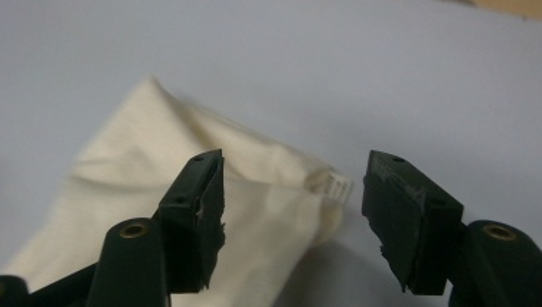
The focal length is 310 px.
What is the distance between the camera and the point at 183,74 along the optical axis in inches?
8.22

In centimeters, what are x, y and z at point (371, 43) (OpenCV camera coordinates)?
(6.2, -6.7, 19.5)

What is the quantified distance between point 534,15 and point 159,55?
0.25m

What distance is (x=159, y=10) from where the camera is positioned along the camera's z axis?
0.25 m

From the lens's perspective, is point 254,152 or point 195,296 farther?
point 254,152

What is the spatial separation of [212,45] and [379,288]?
0.18m

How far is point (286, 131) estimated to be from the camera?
172 millimetres

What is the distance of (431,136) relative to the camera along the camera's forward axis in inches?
6.18

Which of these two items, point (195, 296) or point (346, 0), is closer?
point (195, 296)

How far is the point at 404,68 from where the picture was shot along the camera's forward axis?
0.18m

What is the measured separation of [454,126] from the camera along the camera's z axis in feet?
0.52

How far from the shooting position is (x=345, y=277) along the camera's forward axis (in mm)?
131

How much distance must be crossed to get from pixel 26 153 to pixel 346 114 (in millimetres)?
202

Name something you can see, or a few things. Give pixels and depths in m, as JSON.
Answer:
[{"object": "small tag", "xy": [335, 185], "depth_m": 0.152}, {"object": "cream cloth", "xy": [257, 222], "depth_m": 0.143}]

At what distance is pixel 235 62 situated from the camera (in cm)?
20.6

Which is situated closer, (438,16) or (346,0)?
(438,16)

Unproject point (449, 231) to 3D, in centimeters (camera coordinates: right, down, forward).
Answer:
(3.9, 1.7, 6.9)

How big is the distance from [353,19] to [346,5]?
0.02 meters
